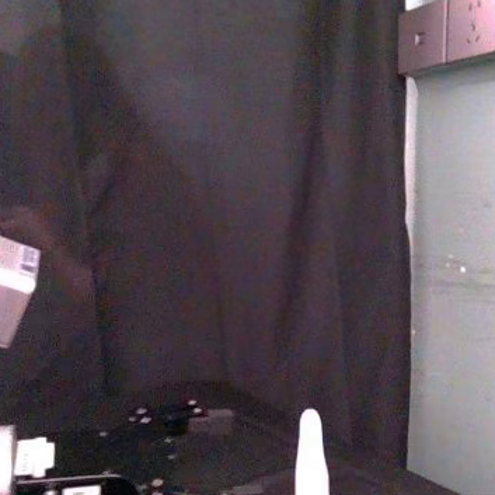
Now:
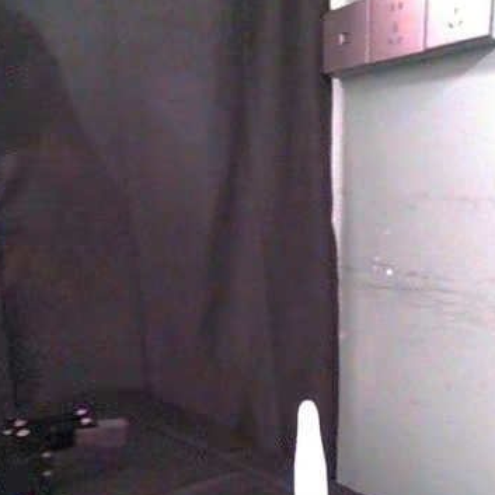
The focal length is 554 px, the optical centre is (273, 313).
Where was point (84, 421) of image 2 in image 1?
[196, 410]
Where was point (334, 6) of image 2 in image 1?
[409, 7]
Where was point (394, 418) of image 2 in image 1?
[466, 414]
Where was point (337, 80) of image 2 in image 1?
[411, 80]
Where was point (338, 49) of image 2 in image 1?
[414, 50]
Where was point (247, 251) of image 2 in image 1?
[321, 249]
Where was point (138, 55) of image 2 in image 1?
[220, 63]
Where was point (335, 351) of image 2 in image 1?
[407, 347]
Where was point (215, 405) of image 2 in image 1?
[288, 398]
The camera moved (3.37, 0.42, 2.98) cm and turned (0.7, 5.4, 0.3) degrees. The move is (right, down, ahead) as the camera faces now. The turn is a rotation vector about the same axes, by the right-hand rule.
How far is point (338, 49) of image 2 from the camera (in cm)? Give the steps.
In image 1: (414, 50)
Lens distortion: small
With the camera's turn undone = (414, 50) rotated by (-0.7, -5.4, -0.3) degrees = (358, 63)
Shift in x = 358 - 338 = 20 px
Pixels from centre = 358 - 273 = 85 px
Depth = (focal length · move right - pixels from centre · move ahead) / shift = (554 · 3.37 - 85 · 2.98) / 20 = (1866.98 - 253.3) / 20 = 1613.68 / 20 = 80.7 cm
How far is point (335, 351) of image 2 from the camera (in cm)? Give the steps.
In image 1: (407, 347)
Lens distortion: small
With the camera's turn undone = (407, 347) rotated by (-0.7, -5.4, -0.3) degrees = (353, 353)
Shift in x = 353 - 335 = 18 px
Pixels from centre = 353 - 273 = 80 px
Depth = (focal length · move right - pixels from centre · move ahead) / shift = (554 · 3.37 - 80 · 2.98) / 18 = (1866.98 - 238.4) / 18 = 1628.58 / 18 = 90.5 cm
